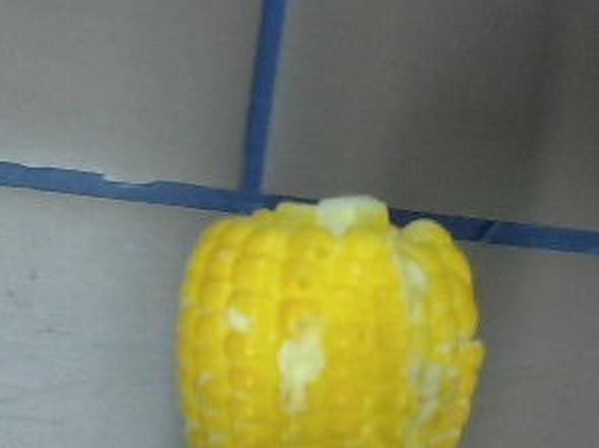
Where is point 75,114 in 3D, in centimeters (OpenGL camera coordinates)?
(-9.5, 4.7, -39.2)

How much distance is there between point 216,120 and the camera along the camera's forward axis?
39.6 cm

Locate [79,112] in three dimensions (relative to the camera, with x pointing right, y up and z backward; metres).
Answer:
(-0.093, 0.048, -0.392)

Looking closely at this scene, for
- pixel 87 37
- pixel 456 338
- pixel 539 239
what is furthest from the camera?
pixel 539 239

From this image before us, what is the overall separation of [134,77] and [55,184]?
0.057m

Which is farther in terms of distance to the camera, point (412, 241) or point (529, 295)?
point (529, 295)

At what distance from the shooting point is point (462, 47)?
0.400m

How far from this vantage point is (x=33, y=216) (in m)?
0.396

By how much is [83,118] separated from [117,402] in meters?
0.125

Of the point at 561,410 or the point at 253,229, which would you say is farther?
the point at 561,410

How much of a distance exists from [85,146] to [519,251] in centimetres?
19.3

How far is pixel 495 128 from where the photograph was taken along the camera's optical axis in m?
0.406

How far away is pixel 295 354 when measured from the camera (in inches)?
5.38

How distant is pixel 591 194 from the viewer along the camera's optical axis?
0.414 meters

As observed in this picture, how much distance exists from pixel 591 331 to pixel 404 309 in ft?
1.003

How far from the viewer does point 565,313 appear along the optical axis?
420 mm

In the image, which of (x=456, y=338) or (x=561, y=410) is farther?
(x=561, y=410)

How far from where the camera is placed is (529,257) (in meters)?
0.415

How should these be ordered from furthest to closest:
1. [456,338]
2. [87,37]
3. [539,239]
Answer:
[539,239], [87,37], [456,338]

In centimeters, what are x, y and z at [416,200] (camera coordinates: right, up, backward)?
(5.0, 1.0, -40.7)

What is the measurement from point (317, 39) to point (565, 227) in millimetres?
135

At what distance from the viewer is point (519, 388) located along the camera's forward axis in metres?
0.422

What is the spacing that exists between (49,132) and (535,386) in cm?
24.0
